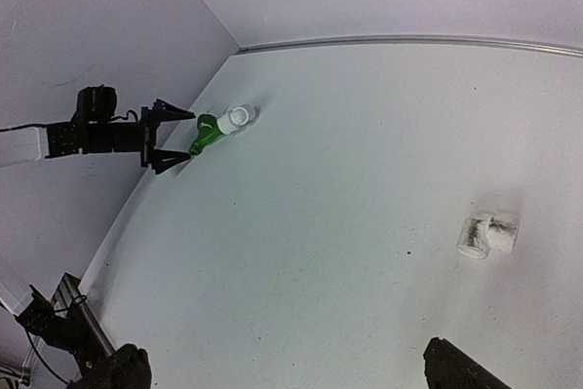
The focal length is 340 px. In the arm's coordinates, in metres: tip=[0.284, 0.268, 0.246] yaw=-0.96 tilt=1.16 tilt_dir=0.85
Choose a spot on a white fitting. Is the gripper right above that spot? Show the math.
White fitting: at (485, 231)
Where the gripper would land: (415, 386)
Error right in the picture ≈ 0.097 m
Error up in the picture ≈ 0.123 m
Picture right, in the arm's axes = (cos(yaw), sin(yaw)) = (cos(-0.96), sin(-0.96)) = (0.574, -0.819)
Picture up, in the arm's axes = (-sin(yaw), cos(yaw)) = (0.819, 0.574)
Move = error right × picture right + error up × picture up = 0.097 × (0.574, -0.819) + 0.123 × (0.819, 0.574) = (0.156, -0.009) m
Target = tip + move = (0.284, 0.268) + (0.156, -0.009) = (0.440, 0.259) m
Length of the move = √(0.156² + (-0.009)²) = 0.156 m
Lined up (within 0.02 m)? 0.156 ≥ 0.02, so no
